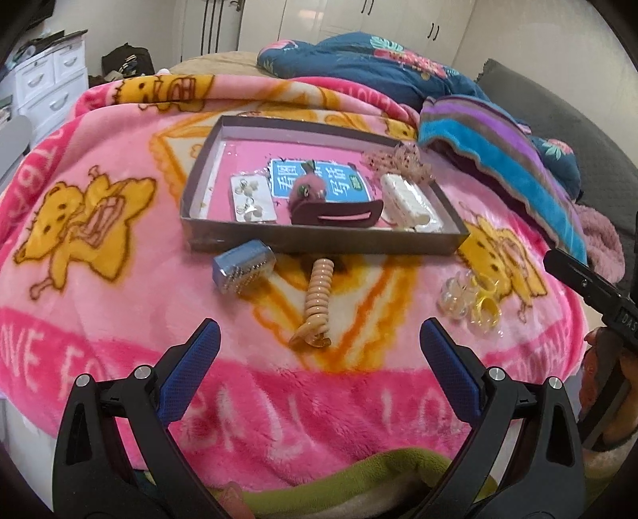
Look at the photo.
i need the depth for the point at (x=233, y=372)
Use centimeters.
13.9
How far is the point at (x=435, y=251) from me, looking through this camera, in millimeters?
263
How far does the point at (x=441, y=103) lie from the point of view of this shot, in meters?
0.394
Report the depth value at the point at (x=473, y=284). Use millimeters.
239
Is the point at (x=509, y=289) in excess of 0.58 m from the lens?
Nope.
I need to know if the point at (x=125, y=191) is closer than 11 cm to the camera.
Nope.
